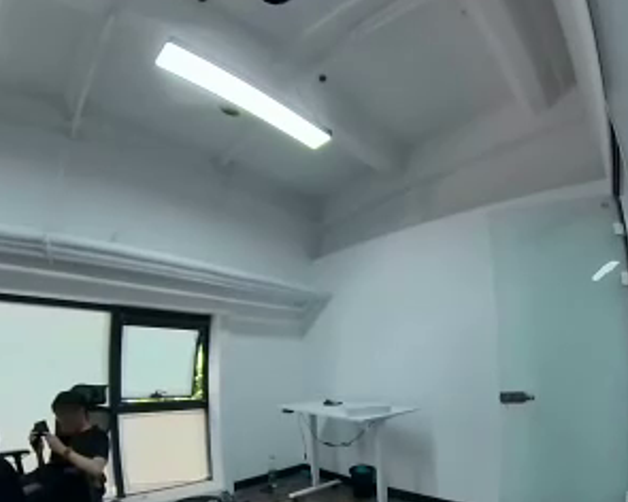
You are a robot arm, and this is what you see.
How far is the surface at (x=609, y=218) from the surface at (x=454, y=264) in metres?
Approximately 1.24 meters.

farther from camera: the desk located at (x=348, y=413) than the surface at (x=182, y=141)?
No.

Report the depth value at the surface at (x=277, y=498). (in metres)
Approximately 2.58 meters.

Determine whether the surface at (x=454, y=264) is located at a distance greater than 1 meter from the camera.
Yes.

Tell me how far into the scene the surface at (x=271, y=203) sits, measured from the camera. (in metres)
Approximately 3.97 meters.

